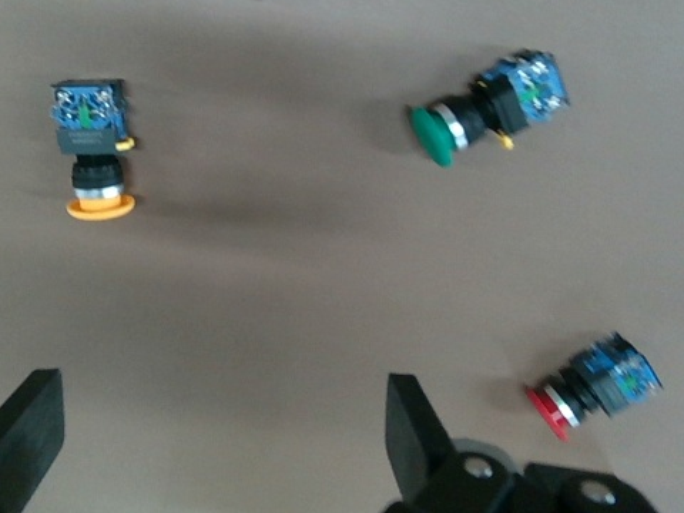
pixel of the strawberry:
Not in this picture.
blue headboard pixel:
Not in frame.
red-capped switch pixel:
(x=593, y=388)
